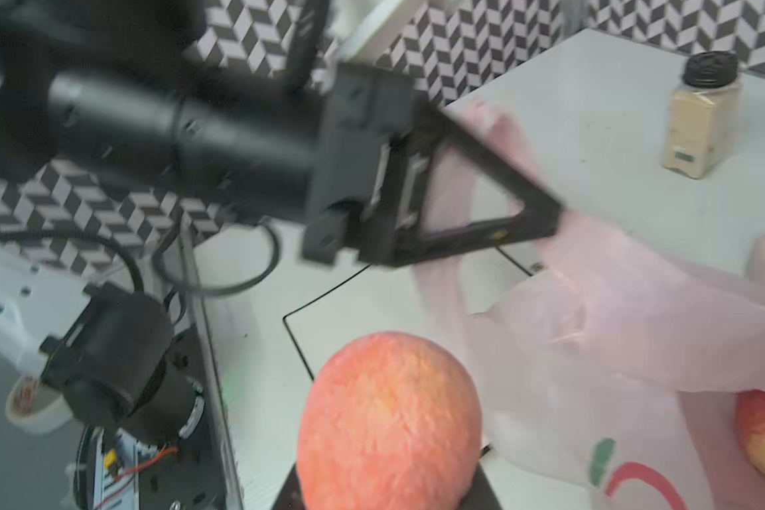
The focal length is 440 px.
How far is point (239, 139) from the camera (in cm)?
16.5
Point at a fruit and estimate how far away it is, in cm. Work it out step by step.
Position in the image: (388, 447)
Edge pixels: (301, 421), (473, 478)
Size in pixels = √((473 − 301)² + (478 − 421)²) = 181 px
Real size ≈ 3.0 cm
Depth = focal length × real size ÷ size in pixels = 440 × 3.0 ÷ 181 = 7.3 cm
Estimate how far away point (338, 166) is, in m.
0.14
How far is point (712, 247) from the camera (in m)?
0.39
